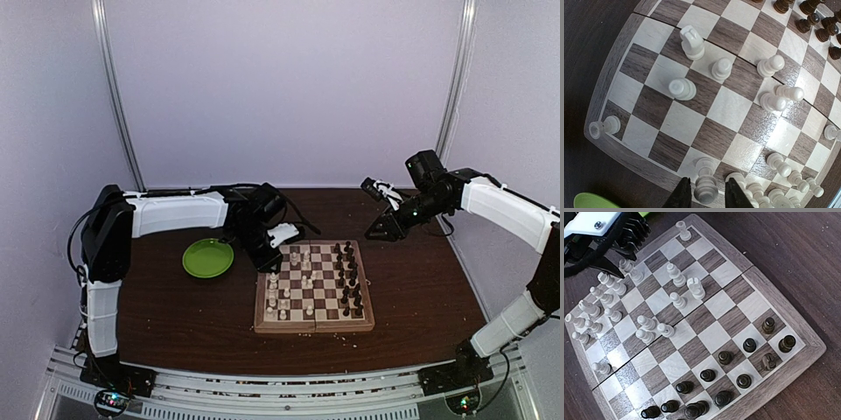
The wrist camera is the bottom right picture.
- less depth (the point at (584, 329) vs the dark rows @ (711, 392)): The dark rows @ (711, 392).
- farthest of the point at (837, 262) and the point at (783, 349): The point at (837, 262).
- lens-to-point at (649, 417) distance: 0.233 m.
